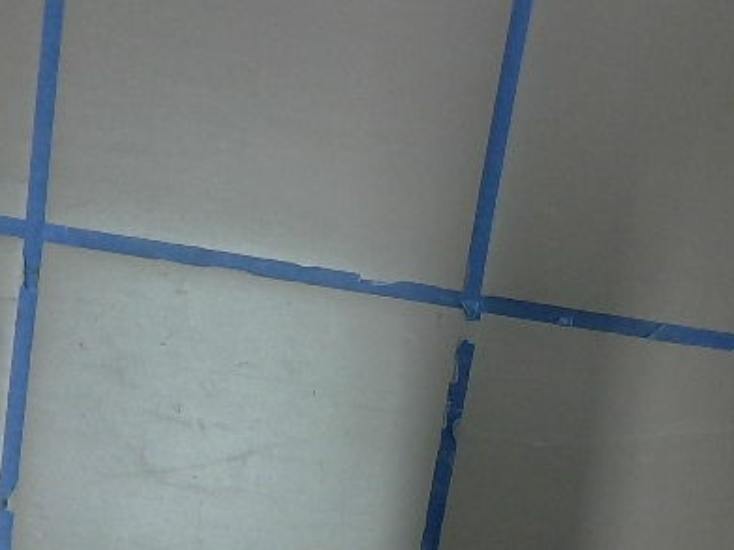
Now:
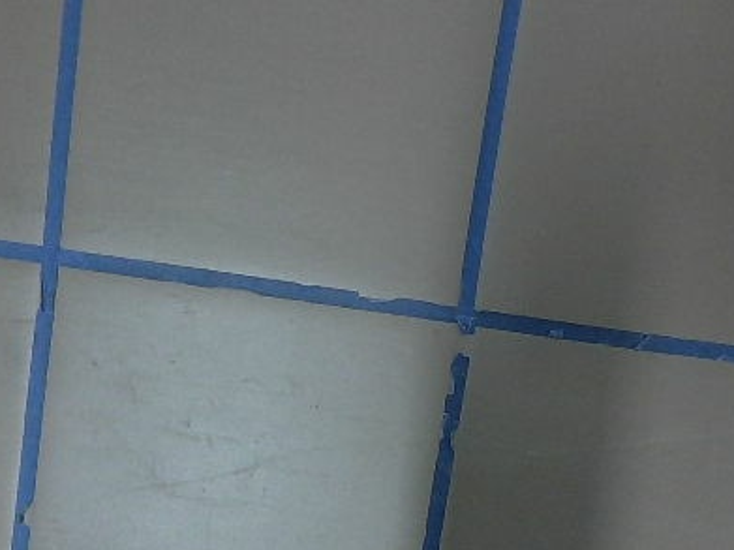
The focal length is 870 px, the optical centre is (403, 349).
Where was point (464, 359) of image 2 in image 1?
[469, 346]
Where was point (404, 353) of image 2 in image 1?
[406, 339]
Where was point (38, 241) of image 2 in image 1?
[21, 214]
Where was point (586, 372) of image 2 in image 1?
[596, 361]
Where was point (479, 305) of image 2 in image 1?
[486, 290]
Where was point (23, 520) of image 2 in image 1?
[6, 506]
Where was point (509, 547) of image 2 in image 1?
[511, 540]
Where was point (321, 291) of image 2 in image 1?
[320, 272]
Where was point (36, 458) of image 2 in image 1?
[20, 442]
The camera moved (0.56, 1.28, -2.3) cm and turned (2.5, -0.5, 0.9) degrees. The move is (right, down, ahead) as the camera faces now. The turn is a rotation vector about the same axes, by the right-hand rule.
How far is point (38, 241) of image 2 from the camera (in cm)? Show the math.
Match in image 1: (21, 214)
Lens distortion: small
With the camera's turn undone = (21, 214) rotated by (-2.5, 0.5, -0.9) degrees = (30, 259)
Parallax in y = 259 − 241 = 18 px
Pixels from centre = 259 − 349 = -90 px
Depth = (focal length × move down − pixels from centre × move ahead) / parallax = (870 × 1.28 − (-90) × (-2.3)) / 18 = (1113.6 − 207) / 18 = 906.6 / 18 = 50.4 cm
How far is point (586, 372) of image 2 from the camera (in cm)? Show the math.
Match in image 1: (596, 361)
Lens distortion: small
With the camera's turn undone = (596, 361) rotated by (-2.5, 0.5, -0.9) degrees = (605, 396)
Parallax in y = 396 − 372 = 24 px
Pixels from centre = 396 − 349 = 47 px
Depth = (focal length × move down − pixels from centre × move ahead) / parallax = (870 × 1.28 − 47 × (-2.3)) / 24 = (1113.6 − (-108.1)) / 24 = 1221.7 / 24 = 50.9 cm
